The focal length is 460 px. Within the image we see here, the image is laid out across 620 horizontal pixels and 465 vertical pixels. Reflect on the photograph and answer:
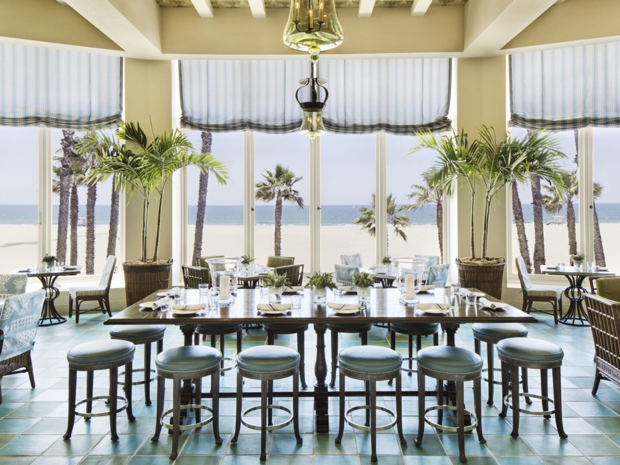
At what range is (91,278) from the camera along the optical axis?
7.06m

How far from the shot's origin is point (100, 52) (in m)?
6.16

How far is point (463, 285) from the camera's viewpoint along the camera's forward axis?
234 inches

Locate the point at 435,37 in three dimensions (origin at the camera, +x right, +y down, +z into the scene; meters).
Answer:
(1.73, -2.67, 6.24)

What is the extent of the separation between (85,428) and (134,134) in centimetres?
408

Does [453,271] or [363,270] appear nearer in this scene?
[363,270]

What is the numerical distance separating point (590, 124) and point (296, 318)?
221 inches

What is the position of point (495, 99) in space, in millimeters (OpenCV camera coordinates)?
(2632, -1880, 6440)

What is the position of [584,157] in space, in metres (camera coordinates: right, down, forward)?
(3.92, -1.07, 6.47)

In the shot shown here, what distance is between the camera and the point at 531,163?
569 cm

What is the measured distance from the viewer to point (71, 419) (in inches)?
112

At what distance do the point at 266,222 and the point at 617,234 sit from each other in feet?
19.2

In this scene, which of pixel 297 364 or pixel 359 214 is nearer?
pixel 297 364

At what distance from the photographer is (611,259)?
1224cm

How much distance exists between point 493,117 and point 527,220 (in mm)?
1563

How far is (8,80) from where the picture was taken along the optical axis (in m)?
6.34

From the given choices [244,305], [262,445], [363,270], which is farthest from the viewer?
[363,270]

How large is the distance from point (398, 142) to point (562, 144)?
2373 millimetres

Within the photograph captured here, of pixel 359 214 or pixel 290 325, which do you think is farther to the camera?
pixel 359 214

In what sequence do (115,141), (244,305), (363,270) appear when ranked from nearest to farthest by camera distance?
1. (244,305)
2. (363,270)
3. (115,141)

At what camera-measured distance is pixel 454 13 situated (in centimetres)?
619

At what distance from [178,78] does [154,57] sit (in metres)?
0.50

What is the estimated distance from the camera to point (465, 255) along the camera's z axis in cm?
655
